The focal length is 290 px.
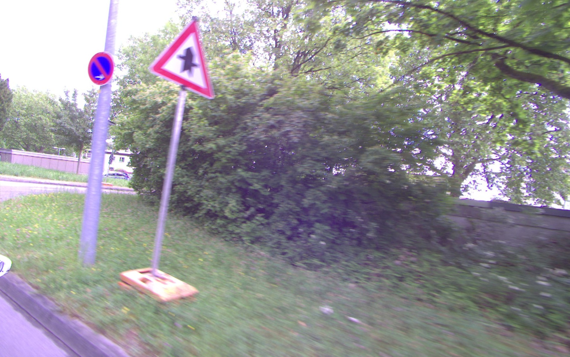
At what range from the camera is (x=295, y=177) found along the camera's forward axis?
564cm

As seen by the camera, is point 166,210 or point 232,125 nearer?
point 232,125

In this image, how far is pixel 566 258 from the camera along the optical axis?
15.6ft

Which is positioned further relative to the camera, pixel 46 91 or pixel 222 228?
pixel 46 91

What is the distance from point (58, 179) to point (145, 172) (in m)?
15.4

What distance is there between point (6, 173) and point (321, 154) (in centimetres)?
2264

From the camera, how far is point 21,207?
6.19 metres

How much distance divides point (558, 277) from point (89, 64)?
21.7 feet

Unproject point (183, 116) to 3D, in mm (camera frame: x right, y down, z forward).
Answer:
(-3125, -2038, 8919)

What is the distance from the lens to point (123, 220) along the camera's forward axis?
6.36 metres

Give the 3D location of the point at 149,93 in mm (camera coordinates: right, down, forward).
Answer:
(-4152, -2727, 8911)

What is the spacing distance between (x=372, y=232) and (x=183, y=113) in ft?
20.9

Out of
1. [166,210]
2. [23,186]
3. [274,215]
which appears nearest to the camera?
[274,215]

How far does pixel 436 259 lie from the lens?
488cm

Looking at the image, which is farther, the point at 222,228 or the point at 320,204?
the point at 222,228

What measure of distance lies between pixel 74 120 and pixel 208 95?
2718cm

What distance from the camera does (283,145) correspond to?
7542mm

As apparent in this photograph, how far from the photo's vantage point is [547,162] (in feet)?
67.7

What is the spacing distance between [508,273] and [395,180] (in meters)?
2.34

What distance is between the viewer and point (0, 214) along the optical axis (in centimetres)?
570

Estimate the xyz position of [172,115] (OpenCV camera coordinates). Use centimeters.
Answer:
(-301, -181, 778)

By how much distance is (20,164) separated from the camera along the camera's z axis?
22039mm

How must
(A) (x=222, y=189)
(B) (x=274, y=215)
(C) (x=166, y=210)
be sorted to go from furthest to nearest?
(C) (x=166, y=210) → (A) (x=222, y=189) → (B) (x=274, y=215)
